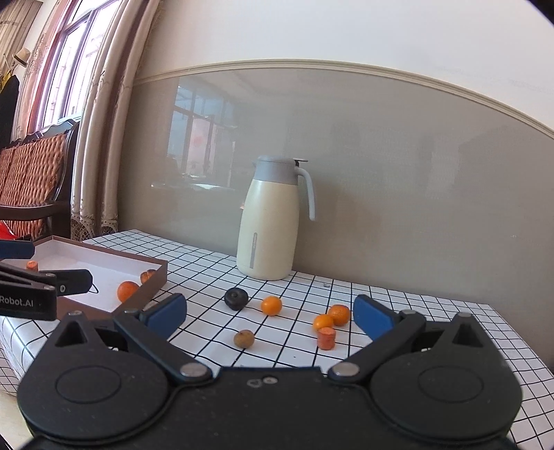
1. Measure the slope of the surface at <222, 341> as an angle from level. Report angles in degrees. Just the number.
0
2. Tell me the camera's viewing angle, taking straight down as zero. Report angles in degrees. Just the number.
79
